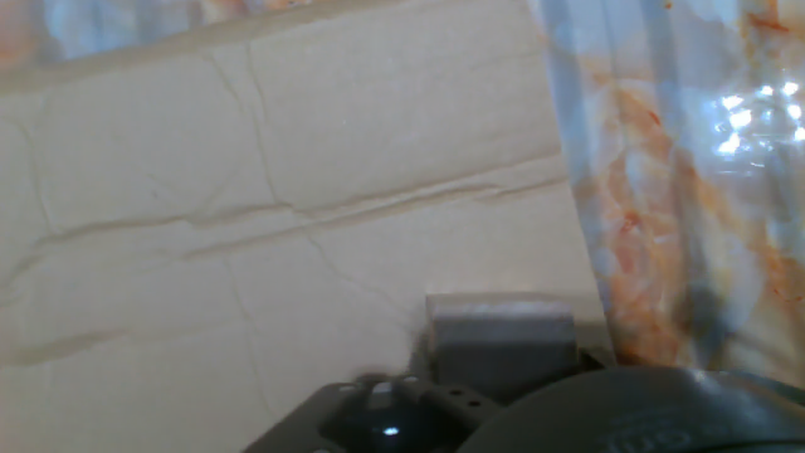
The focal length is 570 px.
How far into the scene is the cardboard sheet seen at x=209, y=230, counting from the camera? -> 9.5 inches
